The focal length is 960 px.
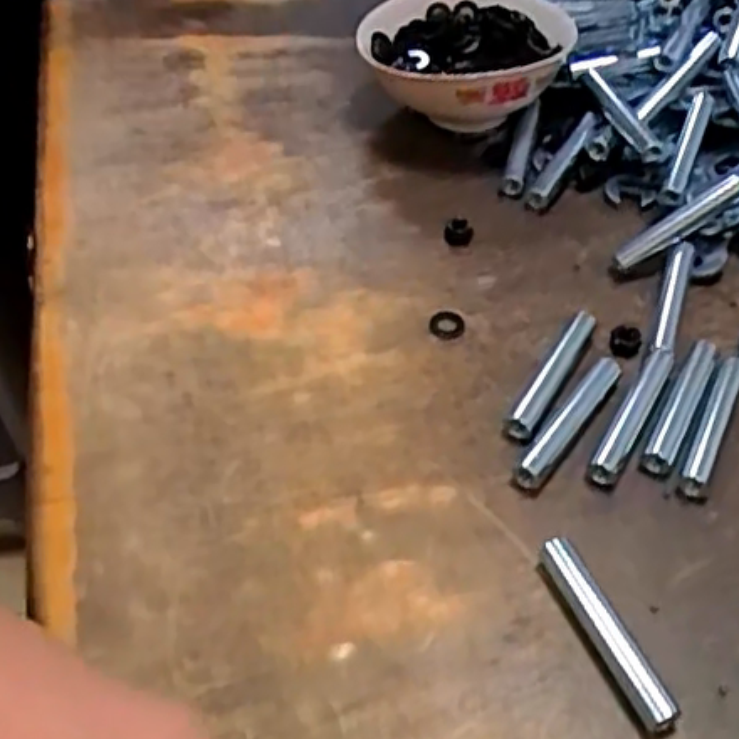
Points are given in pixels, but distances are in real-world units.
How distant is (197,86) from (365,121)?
120 millimetres

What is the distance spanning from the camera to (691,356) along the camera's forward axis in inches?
19.92

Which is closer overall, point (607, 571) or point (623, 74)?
point (607, 571)

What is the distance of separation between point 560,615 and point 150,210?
34.2 centimetres

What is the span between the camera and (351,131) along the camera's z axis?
2.173ft

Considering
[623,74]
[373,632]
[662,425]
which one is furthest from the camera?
[623,74]

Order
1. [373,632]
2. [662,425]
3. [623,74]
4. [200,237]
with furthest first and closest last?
[623,74], [200,237], [662,425], [373,632]

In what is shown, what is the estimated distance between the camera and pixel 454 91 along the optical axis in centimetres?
58.6

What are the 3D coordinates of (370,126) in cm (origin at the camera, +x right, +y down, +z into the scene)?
(0.1, -16.8, 66.3)

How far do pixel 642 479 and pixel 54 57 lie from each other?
49.9cm

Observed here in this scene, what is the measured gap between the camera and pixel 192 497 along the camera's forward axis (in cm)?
45.1

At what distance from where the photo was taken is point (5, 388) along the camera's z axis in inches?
41.44

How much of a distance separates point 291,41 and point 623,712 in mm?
539

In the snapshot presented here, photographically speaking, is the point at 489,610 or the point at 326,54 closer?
the point at 489,610

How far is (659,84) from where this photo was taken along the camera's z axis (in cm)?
63.4

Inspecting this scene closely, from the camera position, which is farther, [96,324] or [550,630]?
[96,324]

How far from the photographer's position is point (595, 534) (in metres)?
0.443

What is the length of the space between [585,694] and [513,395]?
15.5 centimetres

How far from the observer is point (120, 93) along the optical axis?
2.180 feet

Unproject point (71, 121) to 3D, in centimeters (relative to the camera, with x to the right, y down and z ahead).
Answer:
(-18.9, -15.9, 63.2)

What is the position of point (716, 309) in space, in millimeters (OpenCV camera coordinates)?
(205, -35, 549)

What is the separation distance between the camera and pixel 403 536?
1.439ft
